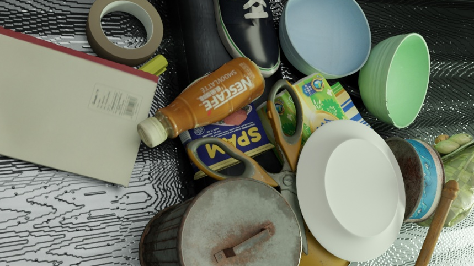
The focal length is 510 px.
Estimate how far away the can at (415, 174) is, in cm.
76.9
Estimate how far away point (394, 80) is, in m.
0.78
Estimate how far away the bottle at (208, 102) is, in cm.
61.7
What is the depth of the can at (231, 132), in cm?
68.5
